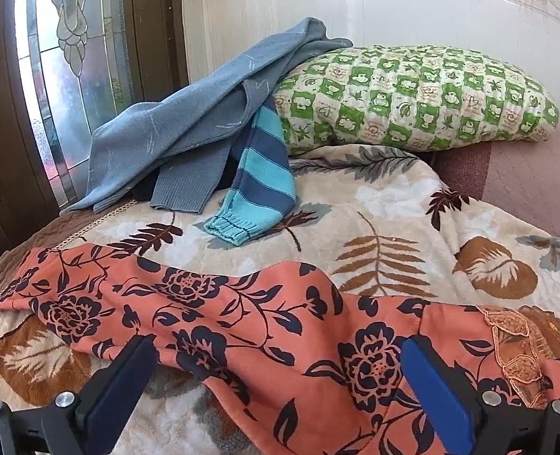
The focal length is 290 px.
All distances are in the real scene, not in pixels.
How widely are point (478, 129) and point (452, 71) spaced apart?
108mm

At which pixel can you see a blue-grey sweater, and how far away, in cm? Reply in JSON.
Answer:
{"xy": [193, 119], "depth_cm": 37.2}

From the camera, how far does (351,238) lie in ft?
1.065

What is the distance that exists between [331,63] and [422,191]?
0.268m

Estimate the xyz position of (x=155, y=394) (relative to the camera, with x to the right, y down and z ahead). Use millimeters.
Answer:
(-92, 120, 171)

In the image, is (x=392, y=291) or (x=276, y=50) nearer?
(x=392, y=291)

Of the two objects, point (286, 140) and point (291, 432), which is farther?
point (286, 140)

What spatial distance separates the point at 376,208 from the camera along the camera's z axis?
14.87 inches

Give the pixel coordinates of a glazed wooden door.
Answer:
[76,26]

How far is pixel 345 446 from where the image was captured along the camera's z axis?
130mm

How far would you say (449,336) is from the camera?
19.4cm

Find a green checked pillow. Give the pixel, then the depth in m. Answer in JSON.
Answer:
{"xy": [414, 96], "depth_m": 0.375}

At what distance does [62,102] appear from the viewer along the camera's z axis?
1.902 ft

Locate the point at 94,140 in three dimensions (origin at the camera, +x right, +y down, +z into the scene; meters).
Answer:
(-0.310, -0.155, 0.399)

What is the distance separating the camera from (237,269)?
286 millimetres

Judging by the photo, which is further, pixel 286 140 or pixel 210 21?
pixel 210 21

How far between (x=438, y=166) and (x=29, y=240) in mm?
732

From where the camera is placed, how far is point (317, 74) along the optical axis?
16.93 inches

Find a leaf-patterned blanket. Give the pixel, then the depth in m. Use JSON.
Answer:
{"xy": [395, 232], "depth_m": 0.343}

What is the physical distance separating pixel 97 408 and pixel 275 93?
18.12 inches

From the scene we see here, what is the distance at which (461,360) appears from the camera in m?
0.179

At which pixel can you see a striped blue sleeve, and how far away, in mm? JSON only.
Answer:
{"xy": [264, 180], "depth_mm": 399}
